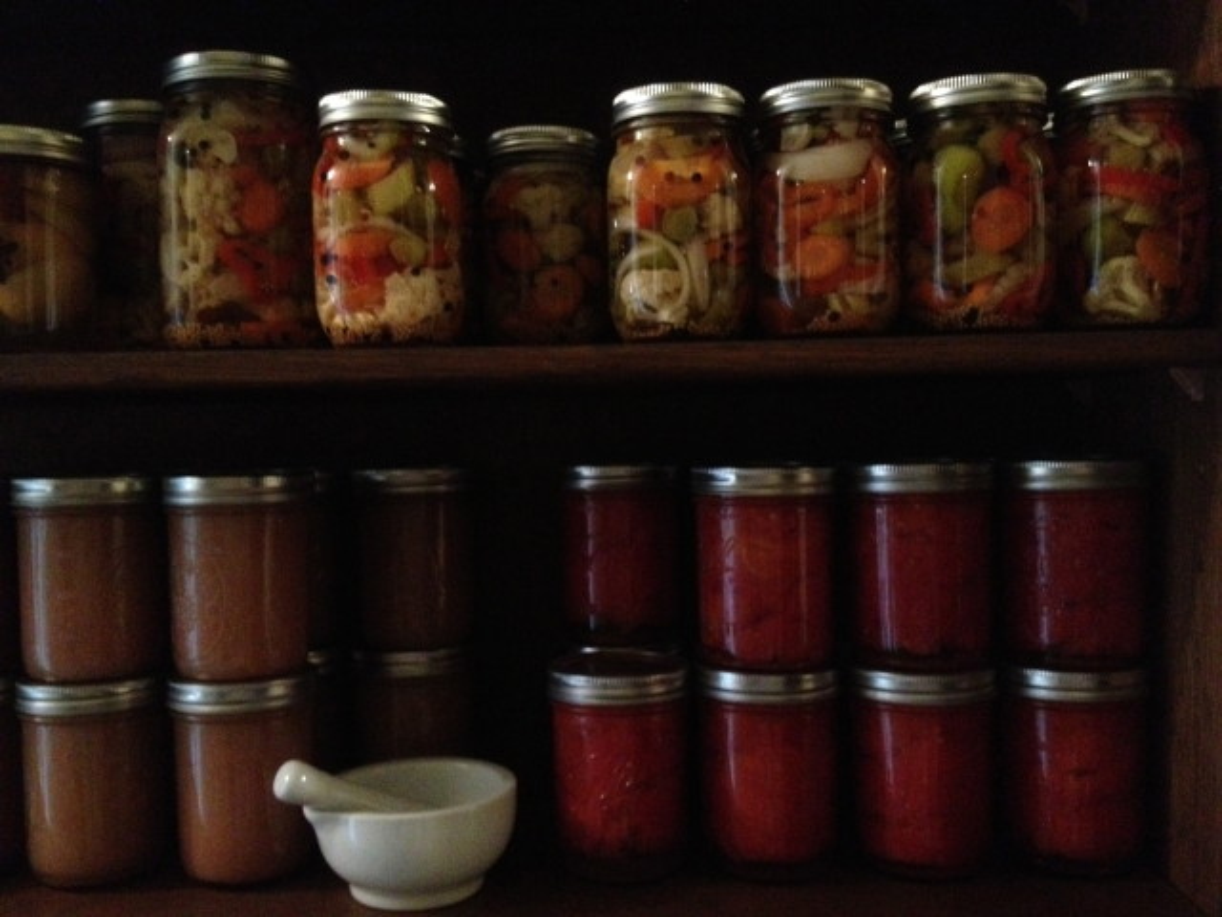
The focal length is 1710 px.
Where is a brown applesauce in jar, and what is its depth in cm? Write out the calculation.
Position in the image: (94, 780)
Edges: (92, 682), (98, 883)
Size in the image = √((98 - 92)² + (883 - 682)²) = 201 px
Actual size ≈ 11.8 cm
Distance = focal length · actual size / size in the image = 1710 · 11.8 / 201 = 100.4 cm
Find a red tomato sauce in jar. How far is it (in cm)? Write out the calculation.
Position in the image: (619, 763)
Edges: (615, 650), (625, 881)
Size in the image = √((625 - 615)² + (881 - 650)²) = 231 px
Actual size ≈ 13.6 cm
Distance = focal length · actual size / size in the image = 1710 · 13.6 / 231 = 100.7 cm
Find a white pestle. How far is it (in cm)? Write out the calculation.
Position in the image: (335, 791)
Edges: (273, 780), (432, 807)
Size in the image = √((432 - 273)² + (807 - 780)²) = 161 px
Actual size ≈ 9.0 cm
Distance = focal length · actual size / size in the image = 1710 · 9.0 / 161 = 95.6 cm
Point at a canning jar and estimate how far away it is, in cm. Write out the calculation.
Position in the image: (235, 203)
Edges: (231, 54), (239, 344)
Size in the image = √((239 - 231)² + (344 - 54)²) = 290 px
Actual size ≈ 16.9 cm
Distance = focal length · actual size / size in the image = 1710 · 16.9 / 290 = 99.7 cm
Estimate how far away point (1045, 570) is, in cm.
101.5
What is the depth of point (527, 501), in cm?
118.1
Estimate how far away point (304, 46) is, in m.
1.162
